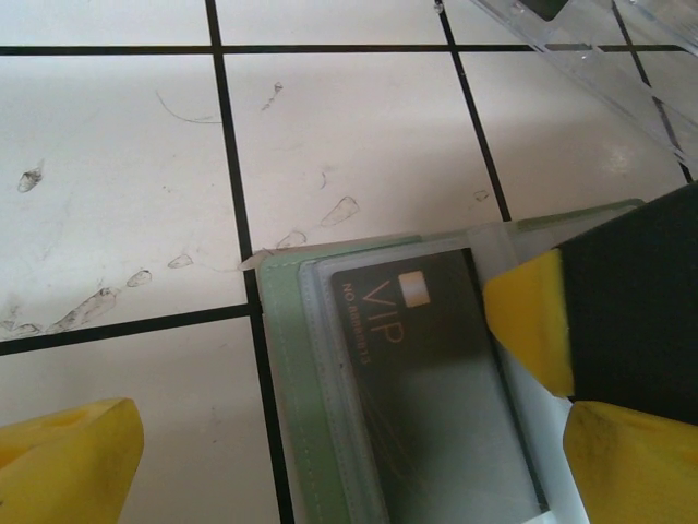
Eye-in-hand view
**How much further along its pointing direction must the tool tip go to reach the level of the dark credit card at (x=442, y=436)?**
2.7 centimetres

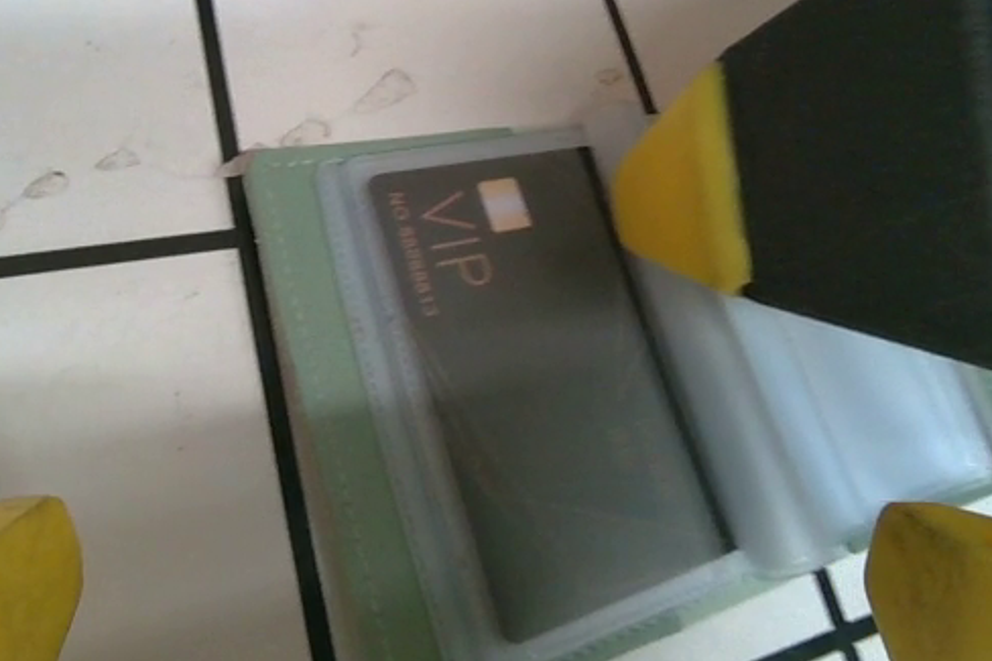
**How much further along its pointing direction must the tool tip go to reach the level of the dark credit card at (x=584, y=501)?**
4.3 centimetres

